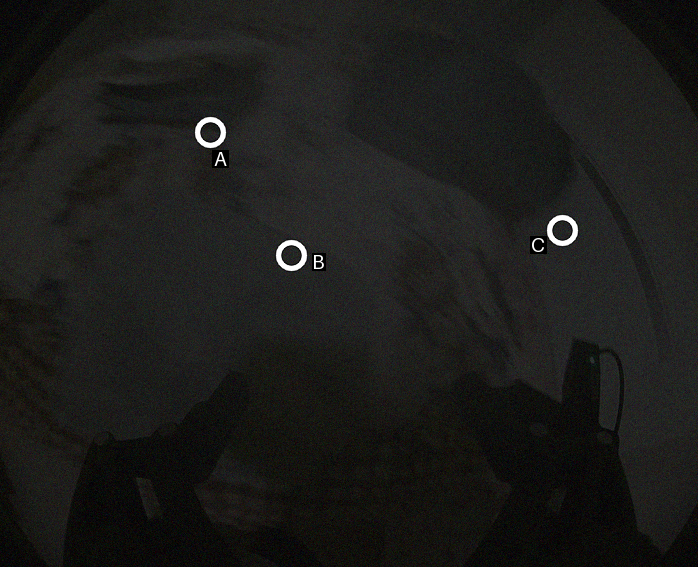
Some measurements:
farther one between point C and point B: point C
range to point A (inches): 15.0
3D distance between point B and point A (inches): 12.3
